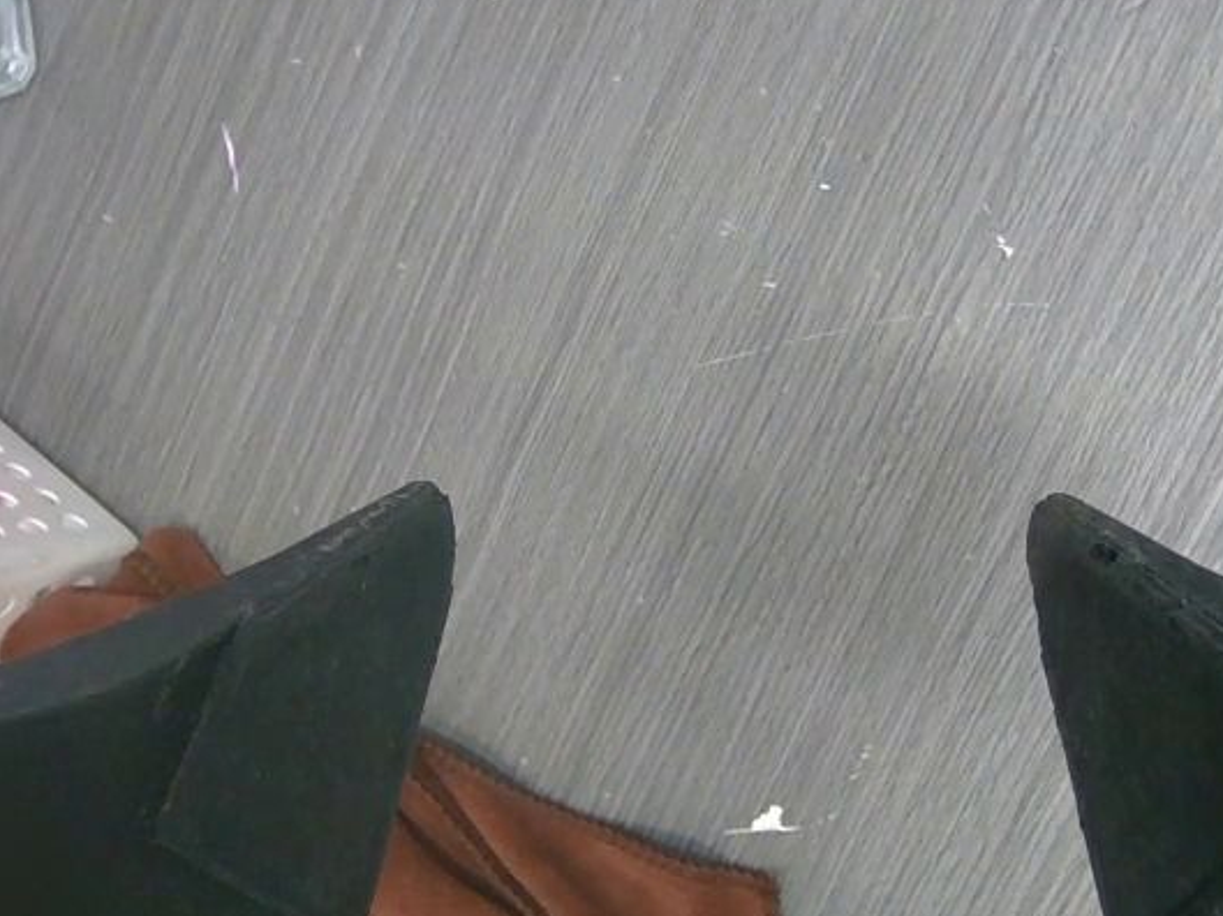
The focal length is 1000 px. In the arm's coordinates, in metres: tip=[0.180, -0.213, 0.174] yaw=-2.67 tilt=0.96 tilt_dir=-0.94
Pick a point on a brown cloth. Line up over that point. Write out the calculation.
Brown cloth: pixel (505, 863)
Going straight down, the gripper lands at: (860, 477)
Offset right in the picture ≈ -0.109 m
Offset up in the picture ≈ -0.119 m
Picture right, in the arm's axes = (cos(yaw), sin(yaw)) = (cos(-2.67), sin(-2.67)) = (-0.891, -0.454)
Picture up, in the arm's axes = (-sin(yaw), cos(yaw)) = (0.454, -0.891)
Move = offset right * picture right + offset up * picture up = -0.109 * (-0.891, -0.454) + (-0.119) * (0.454, -0.891) = (0.043, 0.156) m
Target = tip + move = (0.180, -0.213) + (0.043, 0.156) = (0.223, -0.057) m
Distance to move = sqrt(0.043^2 + 0.156^2) = 0.162 m
Lined up to begin with (within 0.02 m)? 0.162 >= 0.02, so no
